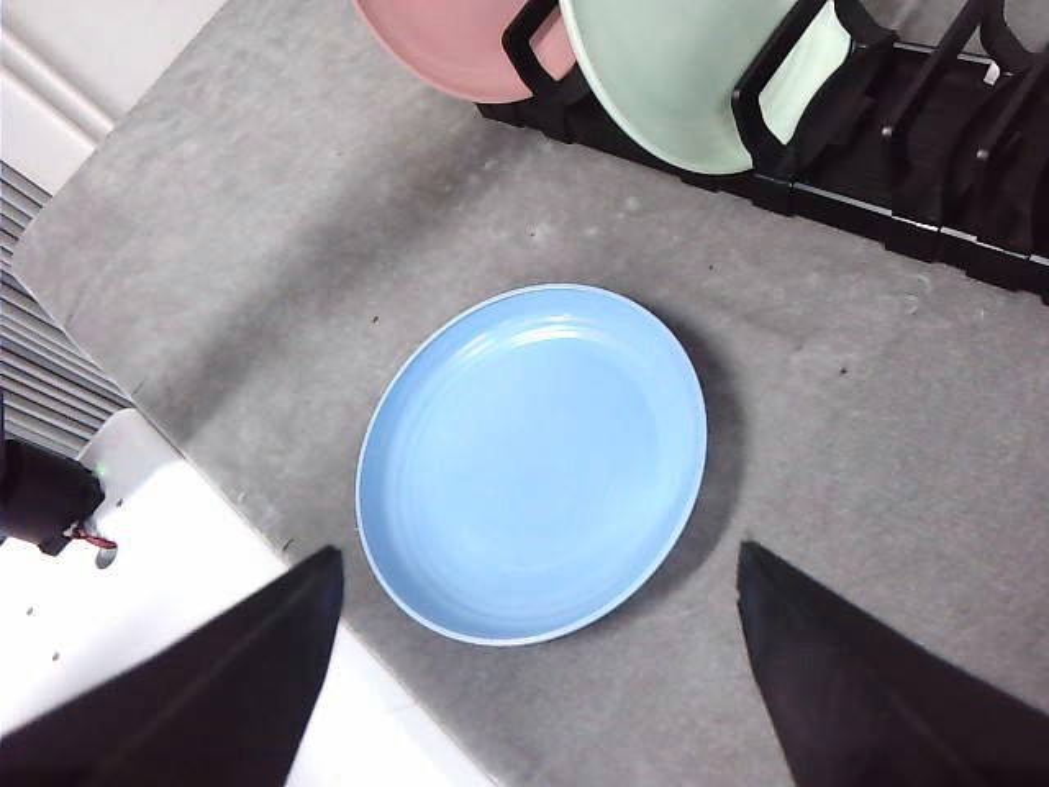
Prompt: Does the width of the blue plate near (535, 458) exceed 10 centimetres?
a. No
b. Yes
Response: b. Yes

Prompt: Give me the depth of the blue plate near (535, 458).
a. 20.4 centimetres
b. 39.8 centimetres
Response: b. 39.8 centimetres

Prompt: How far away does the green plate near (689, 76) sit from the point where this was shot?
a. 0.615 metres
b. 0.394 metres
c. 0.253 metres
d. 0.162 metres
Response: b. 0.394 metres

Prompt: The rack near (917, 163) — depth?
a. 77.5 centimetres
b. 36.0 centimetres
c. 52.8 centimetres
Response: b. 36.0 centimetres

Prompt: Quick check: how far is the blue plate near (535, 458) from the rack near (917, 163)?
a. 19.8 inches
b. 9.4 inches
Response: b. 9.4 inches

